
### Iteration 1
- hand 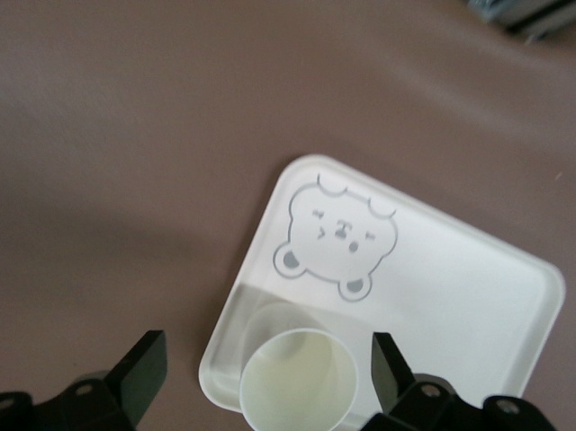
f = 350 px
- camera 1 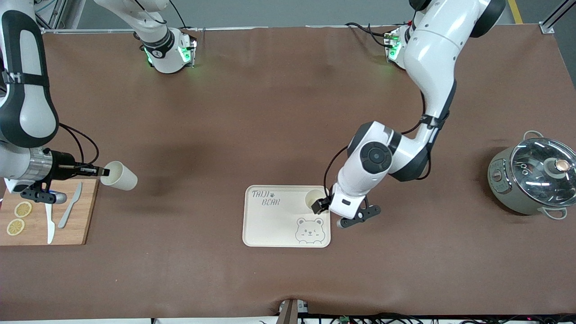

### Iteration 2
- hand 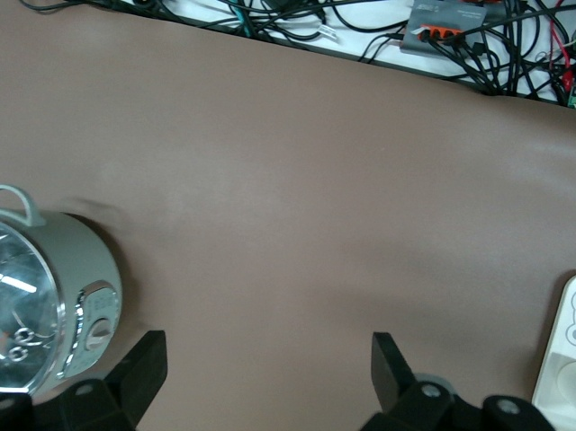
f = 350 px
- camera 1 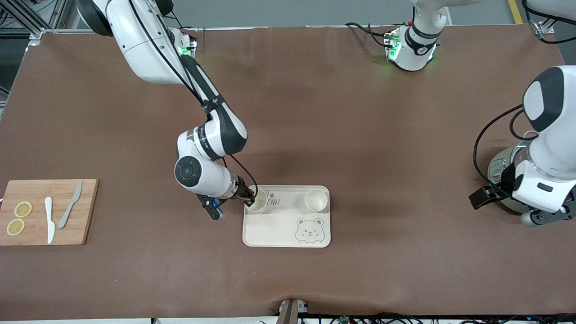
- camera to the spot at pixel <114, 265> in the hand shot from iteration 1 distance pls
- ~266 millimeters
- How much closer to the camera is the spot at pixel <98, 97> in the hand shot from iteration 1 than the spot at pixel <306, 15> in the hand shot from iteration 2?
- 253 millimeters
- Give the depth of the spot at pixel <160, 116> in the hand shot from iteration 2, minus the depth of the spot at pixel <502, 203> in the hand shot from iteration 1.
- 190 millimeters
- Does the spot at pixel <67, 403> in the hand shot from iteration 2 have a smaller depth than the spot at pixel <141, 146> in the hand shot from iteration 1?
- yes
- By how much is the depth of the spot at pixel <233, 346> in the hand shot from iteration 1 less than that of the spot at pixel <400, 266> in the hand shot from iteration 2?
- 208 millimeters
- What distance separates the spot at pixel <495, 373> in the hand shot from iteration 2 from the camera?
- ~482 millimeters
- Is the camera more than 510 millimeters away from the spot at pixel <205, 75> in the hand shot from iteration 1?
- no
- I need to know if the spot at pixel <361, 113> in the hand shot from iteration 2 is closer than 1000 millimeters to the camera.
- yes
